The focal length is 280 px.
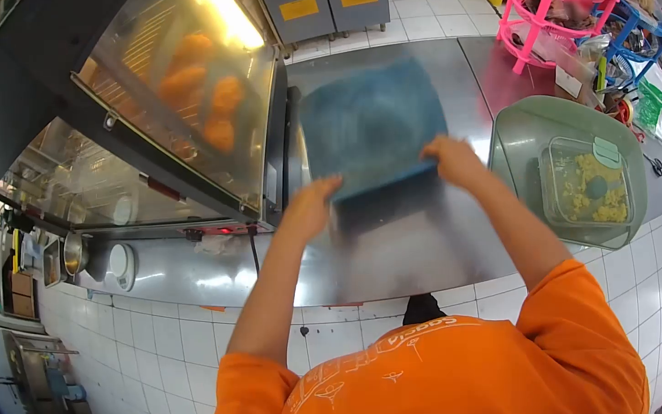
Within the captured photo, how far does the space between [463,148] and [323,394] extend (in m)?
0.405

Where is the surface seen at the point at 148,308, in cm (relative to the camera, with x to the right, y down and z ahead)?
(-138.9, 78.7, 168.3)

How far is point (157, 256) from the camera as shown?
53.79 inches

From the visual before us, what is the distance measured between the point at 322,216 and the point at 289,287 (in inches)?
5.24

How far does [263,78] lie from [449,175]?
1.536ft

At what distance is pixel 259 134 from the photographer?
0.570 meters

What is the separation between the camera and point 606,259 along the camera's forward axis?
1.006 m

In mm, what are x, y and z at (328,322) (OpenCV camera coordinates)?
(-26, 602, 1372)

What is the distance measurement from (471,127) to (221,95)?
60.1 centimetres

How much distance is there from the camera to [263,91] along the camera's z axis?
59.0cm

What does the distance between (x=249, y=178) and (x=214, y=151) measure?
0.398ft

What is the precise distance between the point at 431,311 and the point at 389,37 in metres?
1.895

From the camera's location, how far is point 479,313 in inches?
46.21

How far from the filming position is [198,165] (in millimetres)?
396

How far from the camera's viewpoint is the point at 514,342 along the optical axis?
0.669 feet

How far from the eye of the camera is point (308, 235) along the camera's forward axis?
43.1 centimetres

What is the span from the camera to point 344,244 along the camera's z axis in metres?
0.727

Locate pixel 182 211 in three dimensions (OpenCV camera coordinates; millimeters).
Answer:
(-451, 21, 762)
